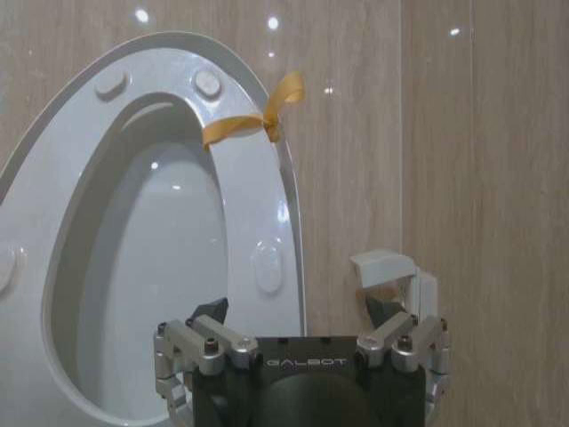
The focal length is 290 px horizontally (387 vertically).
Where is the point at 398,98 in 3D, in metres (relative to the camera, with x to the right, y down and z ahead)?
(0.279, -0.228, 0.735)

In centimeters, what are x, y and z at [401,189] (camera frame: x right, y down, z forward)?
(28.0, -5.5, 72.0)

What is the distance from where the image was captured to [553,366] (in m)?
0.338

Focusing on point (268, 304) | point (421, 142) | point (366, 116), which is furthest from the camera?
point (366, 116)

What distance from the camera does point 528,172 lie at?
0.368 meters

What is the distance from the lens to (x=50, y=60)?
0.696 metres

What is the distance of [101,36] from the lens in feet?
2.321

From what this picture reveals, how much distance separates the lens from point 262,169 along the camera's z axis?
364 millimetres

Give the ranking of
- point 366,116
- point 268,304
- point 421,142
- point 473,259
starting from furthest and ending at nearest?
point 366,116
point 421,142
point 473,259
point 268,304

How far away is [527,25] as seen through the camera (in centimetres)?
37.3

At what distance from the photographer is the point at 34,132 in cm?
37.6

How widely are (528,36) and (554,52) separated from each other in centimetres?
4.4

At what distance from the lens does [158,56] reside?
1.343 ft

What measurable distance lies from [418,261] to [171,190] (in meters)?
0.518

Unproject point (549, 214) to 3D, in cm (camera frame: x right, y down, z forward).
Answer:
(30.6, -0.3, 34.0)

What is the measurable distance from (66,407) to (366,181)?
2.080 feet

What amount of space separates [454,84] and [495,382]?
0.374 meters

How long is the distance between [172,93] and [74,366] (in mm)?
279

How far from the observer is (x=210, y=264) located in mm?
405

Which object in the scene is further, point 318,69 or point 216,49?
point 318,69

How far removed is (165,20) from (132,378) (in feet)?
2.079

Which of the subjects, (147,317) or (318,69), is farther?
(318,69)

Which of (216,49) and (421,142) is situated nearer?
(216,49)
